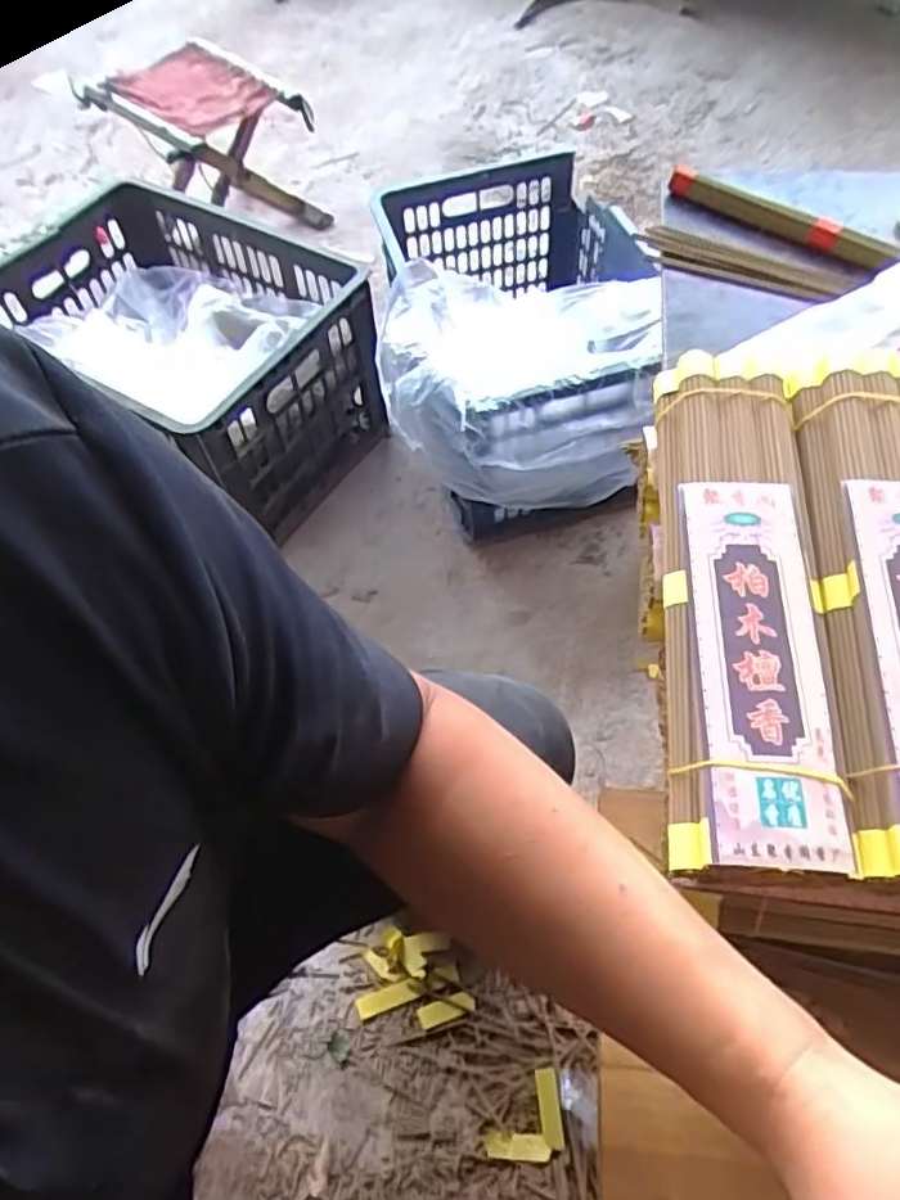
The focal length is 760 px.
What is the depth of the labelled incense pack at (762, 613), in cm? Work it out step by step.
Endpoints: (736, 373), (756, 867)
Actual size ≈ 27.2 cm
Size in the image = √((756 - 736)² + (867 - 373)²) = 494 px
Distance = focal length × actual size / size in the image = 760 × 27.2 / 494 = 41.8 cm
